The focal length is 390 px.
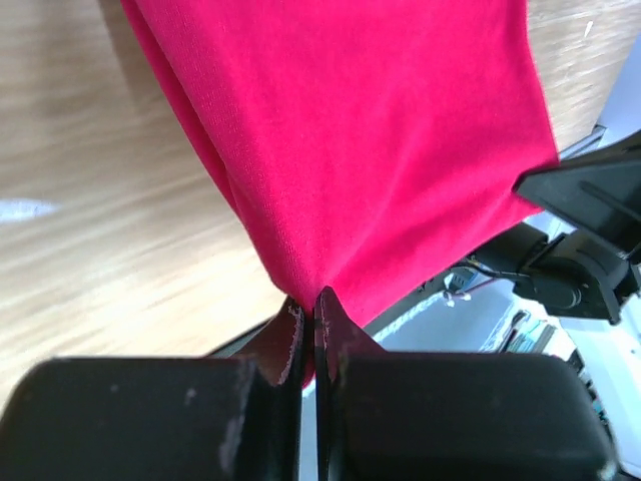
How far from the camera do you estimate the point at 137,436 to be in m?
0.030

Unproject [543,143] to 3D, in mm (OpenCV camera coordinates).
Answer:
(136, -61, 239)

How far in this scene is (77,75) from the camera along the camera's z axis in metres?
0.140

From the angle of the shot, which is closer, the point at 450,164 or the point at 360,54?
the point at 360,54

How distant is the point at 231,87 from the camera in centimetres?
14.6

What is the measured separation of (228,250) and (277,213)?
0.094 metres

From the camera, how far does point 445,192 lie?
0.215 m

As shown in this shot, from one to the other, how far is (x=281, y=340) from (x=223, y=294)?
0.534 feet

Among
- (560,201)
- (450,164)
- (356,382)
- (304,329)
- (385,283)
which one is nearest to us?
(356,382)

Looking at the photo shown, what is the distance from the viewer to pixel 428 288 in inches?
17.47

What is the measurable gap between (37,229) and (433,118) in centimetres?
19.9

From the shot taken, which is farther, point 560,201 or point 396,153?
point 560,201

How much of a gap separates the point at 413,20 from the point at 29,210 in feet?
0.661

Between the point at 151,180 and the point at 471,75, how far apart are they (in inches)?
7.45

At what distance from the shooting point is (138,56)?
0.149 m

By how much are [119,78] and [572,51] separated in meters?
0.423

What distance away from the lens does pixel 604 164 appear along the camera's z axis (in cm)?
23.1

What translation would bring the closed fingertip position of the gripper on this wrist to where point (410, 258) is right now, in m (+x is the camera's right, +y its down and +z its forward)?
(0.048, -0.010, 0.050)

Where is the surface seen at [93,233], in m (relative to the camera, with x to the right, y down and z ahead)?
(-0.101, -0.004, 0.173)

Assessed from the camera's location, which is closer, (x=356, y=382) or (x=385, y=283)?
(x=356, y=382)

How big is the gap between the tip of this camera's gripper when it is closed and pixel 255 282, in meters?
0.117

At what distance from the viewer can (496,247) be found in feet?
1.346

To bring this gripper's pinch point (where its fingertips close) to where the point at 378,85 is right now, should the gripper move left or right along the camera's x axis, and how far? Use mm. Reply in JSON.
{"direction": "right", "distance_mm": 32}

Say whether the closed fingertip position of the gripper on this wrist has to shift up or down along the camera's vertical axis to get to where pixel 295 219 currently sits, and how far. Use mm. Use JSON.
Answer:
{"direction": "up", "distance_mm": 27}

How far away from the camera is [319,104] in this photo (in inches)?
7.10

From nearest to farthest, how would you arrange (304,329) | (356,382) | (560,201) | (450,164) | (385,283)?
1. (356,382)
2. (304,329)
3. (385,283)
4. (450,164)
5. (560,201)

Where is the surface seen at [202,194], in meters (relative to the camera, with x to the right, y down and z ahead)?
(-0.060, -0.024, 0.199)
